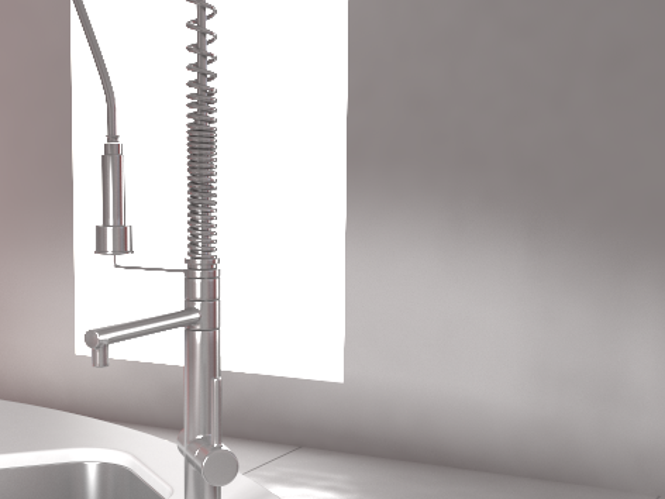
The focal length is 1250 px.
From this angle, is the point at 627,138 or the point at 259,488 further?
the point at 627,138

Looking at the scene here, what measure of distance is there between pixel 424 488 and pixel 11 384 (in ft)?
7.64

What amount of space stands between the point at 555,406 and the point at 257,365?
1.42 metres

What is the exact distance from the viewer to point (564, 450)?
16.0ft

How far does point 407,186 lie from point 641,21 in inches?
42.7

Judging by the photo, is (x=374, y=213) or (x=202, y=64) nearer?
(x=202, y=64)

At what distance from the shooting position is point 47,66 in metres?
5.80

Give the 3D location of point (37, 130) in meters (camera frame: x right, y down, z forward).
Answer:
(-1.40, -0.56, 5.85)

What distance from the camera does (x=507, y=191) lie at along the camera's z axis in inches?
193

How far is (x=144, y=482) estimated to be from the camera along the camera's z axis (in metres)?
1.67

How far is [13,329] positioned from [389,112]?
2224mm

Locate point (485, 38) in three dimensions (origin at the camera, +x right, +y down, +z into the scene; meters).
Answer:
(0.58, -0.81, 4.88)

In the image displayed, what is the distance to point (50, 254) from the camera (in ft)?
19.3

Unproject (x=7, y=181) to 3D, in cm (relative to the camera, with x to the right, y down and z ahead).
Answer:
(-157, -33, 596)

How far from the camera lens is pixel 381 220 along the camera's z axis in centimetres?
513

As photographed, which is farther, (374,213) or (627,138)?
(374,213)

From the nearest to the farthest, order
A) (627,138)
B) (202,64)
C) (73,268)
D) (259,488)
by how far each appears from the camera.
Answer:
(202,64), (259,488), (627,138), (73,268)

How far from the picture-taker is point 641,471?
475 cm

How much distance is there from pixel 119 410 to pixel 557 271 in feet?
7.16

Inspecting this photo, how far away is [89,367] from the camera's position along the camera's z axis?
19.1 ft

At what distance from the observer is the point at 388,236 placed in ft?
16.8

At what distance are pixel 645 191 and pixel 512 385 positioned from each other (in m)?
0.91

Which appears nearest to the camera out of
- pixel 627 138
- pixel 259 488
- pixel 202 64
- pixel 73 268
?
pixel 202 64
